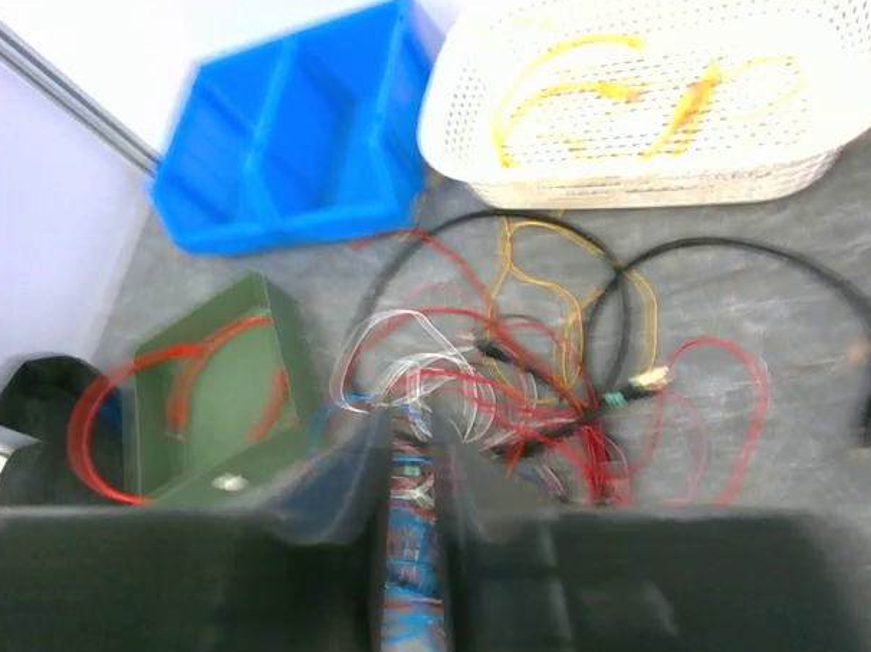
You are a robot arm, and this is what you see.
Give the lateral move that would center the gripper on the green box located at (189, 480).
A: 20.0 centimetres to the right B: 20.0 centimetres to the left
B

How far ahead of the fingertips, along the gripper's axis, is the green box located at (189, 480)?
A: 14.0 centimetres B: 27.2 centimetres
A

